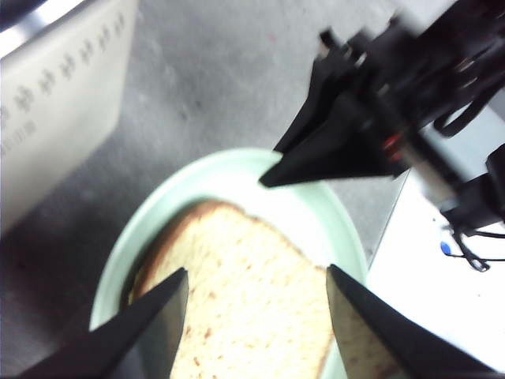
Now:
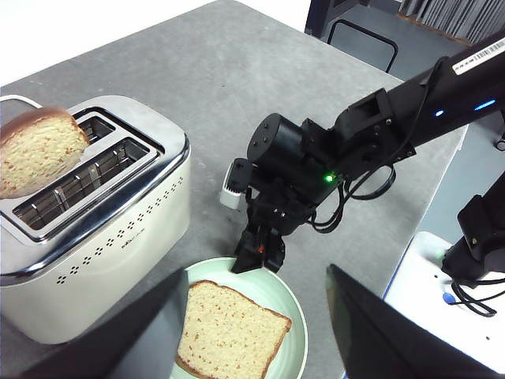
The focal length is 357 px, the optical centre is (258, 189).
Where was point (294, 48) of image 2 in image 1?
out of view
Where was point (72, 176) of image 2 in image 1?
out of view
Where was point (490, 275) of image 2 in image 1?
[492, 224]
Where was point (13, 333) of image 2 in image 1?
out of view
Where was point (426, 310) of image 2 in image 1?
[423, 262]
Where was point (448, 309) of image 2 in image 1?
[445, 261]
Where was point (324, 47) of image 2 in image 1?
out of view
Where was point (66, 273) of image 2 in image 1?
out of view
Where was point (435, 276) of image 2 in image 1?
[434, 220]
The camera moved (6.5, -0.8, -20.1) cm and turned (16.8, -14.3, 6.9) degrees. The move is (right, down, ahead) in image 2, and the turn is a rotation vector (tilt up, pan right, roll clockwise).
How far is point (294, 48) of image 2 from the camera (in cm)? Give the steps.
Match in image 1: out of view, so can't triangulate
Depth ≈ 100.4 cm
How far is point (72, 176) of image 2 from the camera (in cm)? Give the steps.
Match in image 1: out of view, so can't triangulate
Depth ≈ 37.8 cm
